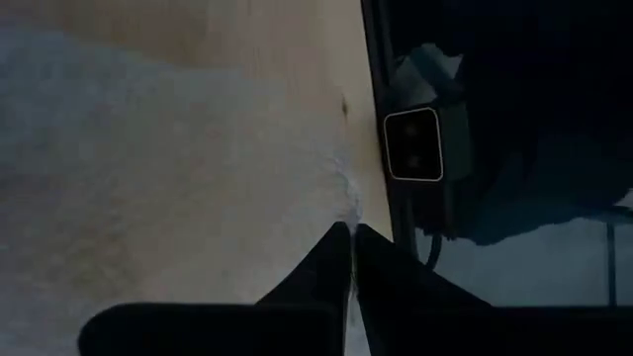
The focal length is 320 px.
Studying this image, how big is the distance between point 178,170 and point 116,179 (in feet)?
0.095

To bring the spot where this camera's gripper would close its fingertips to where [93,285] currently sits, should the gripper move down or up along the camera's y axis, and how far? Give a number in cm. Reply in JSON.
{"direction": "down", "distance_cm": 3.2}

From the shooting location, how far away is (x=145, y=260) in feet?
0.543

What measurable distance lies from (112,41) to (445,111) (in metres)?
0.177

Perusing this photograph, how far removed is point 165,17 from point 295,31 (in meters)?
0.072

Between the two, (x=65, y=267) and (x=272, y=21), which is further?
(x=272, y=21)

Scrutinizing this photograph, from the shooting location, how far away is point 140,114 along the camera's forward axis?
0.527 ft

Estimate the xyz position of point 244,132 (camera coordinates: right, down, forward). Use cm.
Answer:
(-4.3, -2.8, 18.4)

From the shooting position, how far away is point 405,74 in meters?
0.227

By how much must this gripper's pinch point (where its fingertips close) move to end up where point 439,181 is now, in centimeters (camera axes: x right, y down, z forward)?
(6.1, -1.9, 7.8)

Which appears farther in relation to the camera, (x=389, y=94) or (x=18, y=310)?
(x=389, y=94)

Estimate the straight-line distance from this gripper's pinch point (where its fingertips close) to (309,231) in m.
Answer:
0.098

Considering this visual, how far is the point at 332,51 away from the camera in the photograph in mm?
205

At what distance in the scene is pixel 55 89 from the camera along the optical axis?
5.72 inches

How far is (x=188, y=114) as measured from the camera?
17.0 cm

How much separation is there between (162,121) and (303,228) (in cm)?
10.1

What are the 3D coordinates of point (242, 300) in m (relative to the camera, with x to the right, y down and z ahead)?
(-0.045, 0.071, 0.189)

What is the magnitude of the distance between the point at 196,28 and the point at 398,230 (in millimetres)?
183

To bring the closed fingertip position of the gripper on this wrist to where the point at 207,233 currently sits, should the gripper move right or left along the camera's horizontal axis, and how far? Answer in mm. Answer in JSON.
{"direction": "left", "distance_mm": 72}

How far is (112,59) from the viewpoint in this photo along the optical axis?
0.505 ft

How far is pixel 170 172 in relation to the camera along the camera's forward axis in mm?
168

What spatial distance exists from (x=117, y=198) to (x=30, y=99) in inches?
2.20

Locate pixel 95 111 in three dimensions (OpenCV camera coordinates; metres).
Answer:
(-0.107, -0.034, 0.152)

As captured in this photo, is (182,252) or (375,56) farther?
(375,56)

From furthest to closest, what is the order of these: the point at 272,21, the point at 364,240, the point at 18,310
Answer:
the point at 272,21 > the point at 18,310 > the point at 364,240

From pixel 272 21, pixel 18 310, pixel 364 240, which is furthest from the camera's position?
pixel 272 21

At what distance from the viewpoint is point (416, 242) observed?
240mm
